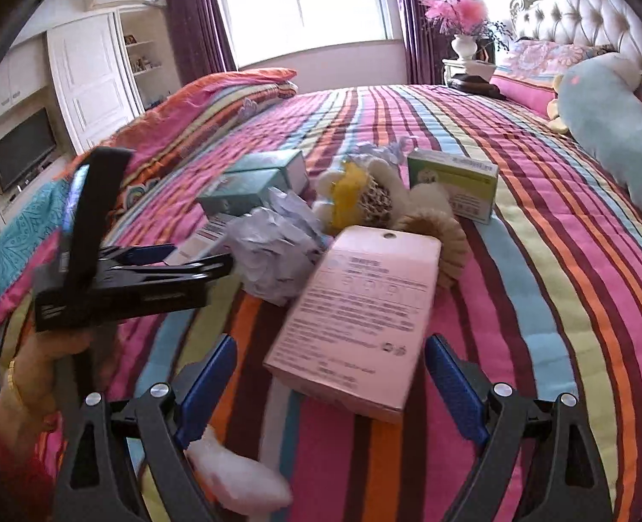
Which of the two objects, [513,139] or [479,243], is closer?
[479,243]

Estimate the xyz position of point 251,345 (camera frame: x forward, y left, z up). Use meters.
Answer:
(0.165, 0.047, -0.056)

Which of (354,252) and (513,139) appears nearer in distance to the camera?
(354,252)

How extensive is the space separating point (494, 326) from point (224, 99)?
0.871 metres

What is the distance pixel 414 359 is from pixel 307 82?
2.730 meters

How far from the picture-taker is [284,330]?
117 millimetres

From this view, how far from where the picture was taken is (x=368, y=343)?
10.3cm

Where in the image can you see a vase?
(463, 46)

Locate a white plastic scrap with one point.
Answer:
(239, 476)

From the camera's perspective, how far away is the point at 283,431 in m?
0.120

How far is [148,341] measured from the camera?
0.598 feet

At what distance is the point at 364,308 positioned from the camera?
0.115 m

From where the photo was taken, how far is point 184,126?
56.2 cm

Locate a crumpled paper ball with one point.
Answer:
(272, 251)

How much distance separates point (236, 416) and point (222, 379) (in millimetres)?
60

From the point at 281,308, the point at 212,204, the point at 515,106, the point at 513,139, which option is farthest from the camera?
the point at 515,106

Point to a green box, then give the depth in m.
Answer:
[455, 183], 0.195 m

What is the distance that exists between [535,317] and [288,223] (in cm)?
17.3

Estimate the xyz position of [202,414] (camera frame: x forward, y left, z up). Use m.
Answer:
(0.071, 0.041, -0.051)

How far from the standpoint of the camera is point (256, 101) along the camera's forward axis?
0.831 metres

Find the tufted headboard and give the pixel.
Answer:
(583, 25)

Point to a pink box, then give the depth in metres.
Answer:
(362,319), 0.111 metres

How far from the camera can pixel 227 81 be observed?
715mm
